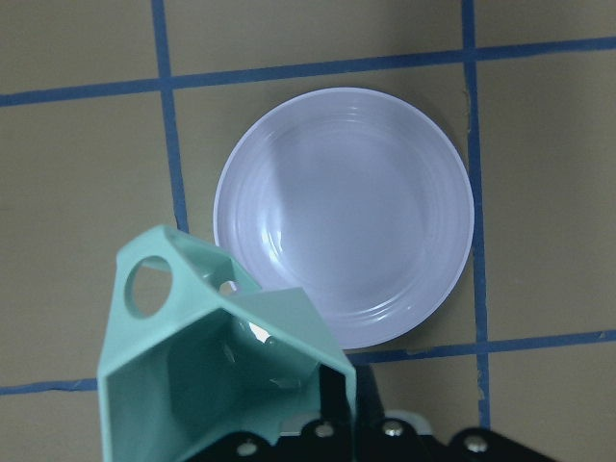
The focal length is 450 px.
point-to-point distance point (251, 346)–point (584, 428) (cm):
33.8
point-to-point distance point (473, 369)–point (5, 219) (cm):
41.6
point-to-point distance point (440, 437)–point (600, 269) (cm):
19.9
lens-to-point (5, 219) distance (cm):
37.1
